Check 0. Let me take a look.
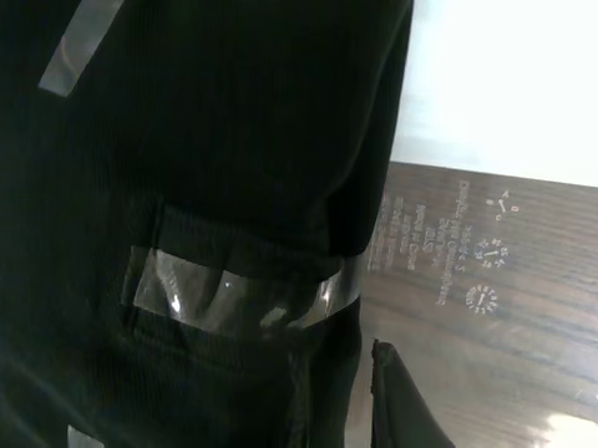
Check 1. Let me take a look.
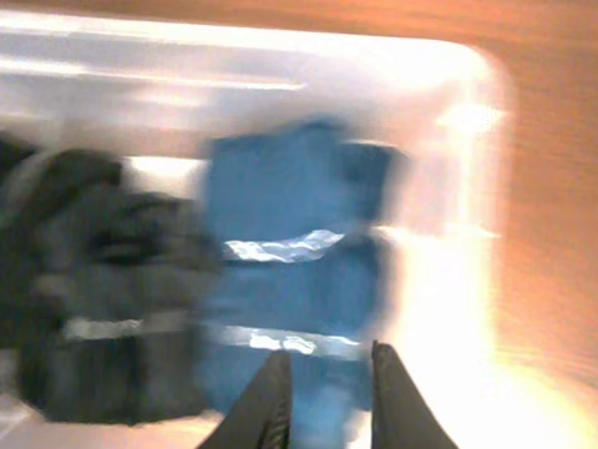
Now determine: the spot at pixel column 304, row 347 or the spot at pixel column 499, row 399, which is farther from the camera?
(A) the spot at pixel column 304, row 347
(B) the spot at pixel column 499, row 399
B
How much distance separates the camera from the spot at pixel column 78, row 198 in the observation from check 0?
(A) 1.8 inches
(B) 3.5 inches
B
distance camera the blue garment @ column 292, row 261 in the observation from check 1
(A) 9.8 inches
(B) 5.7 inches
A
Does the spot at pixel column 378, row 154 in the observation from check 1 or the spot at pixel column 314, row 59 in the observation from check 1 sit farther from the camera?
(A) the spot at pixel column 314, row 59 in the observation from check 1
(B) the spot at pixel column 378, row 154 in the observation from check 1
B
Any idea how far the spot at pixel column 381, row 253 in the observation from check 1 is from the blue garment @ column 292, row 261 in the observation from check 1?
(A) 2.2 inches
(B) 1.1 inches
A
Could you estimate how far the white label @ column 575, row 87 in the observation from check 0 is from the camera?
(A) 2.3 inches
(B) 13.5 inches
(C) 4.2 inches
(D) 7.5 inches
C
